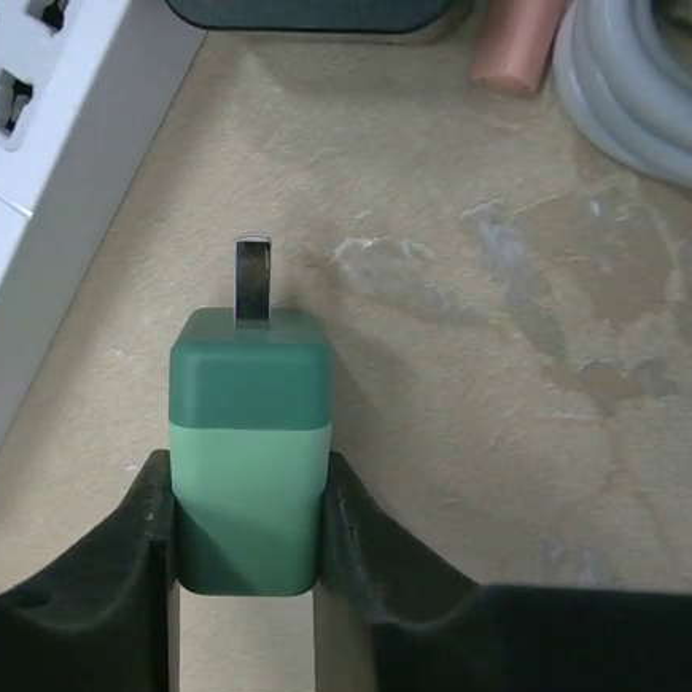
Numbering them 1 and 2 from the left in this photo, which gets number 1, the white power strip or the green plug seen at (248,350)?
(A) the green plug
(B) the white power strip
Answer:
B
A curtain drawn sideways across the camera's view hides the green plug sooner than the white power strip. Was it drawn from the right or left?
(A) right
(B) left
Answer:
A
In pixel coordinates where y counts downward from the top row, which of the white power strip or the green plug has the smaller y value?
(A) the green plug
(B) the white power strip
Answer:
B
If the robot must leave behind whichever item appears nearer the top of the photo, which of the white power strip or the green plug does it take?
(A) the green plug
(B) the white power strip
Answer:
A
